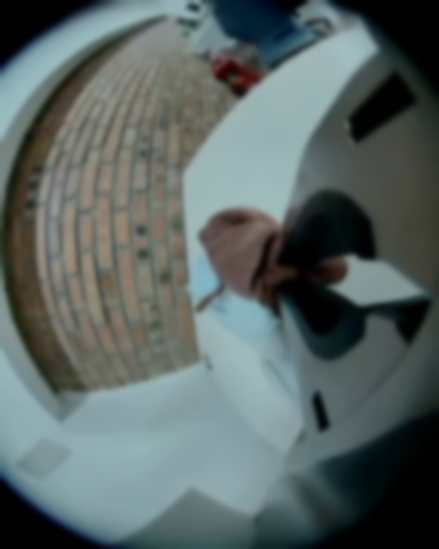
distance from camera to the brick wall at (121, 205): 13.3 inches
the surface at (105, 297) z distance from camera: 13.5 inches
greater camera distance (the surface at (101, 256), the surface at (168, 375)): The surface at (168, 375)
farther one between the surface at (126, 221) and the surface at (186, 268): The surface at (186, 268)
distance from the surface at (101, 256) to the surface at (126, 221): 5.3 inches
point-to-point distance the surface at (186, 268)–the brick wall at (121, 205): 12.4 inches
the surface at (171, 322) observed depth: 18.3 inches
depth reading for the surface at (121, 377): 14.6 inches
